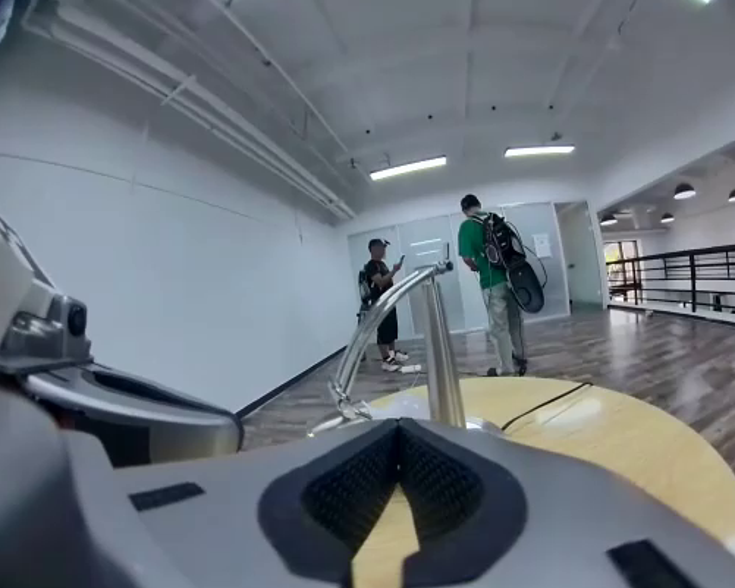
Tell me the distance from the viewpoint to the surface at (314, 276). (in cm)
398.6 cm.
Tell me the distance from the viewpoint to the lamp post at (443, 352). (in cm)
21.3 cm.
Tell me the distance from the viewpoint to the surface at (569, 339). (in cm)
222.0 cm.
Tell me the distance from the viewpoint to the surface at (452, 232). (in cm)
432.7 cm.
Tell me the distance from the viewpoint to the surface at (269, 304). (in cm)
283.8 cm.
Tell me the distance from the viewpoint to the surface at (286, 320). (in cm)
309.2 cm.
